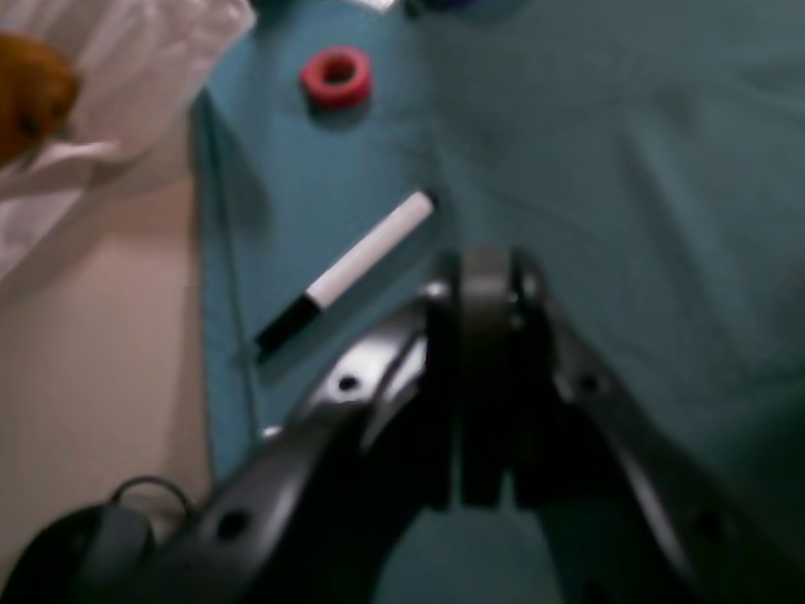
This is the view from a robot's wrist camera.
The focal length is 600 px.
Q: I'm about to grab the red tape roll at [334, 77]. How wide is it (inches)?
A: Probably around 2.1 in.
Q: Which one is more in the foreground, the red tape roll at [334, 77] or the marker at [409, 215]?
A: That would be the marker.
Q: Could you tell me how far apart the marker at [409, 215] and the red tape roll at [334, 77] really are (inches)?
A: 5.9 in
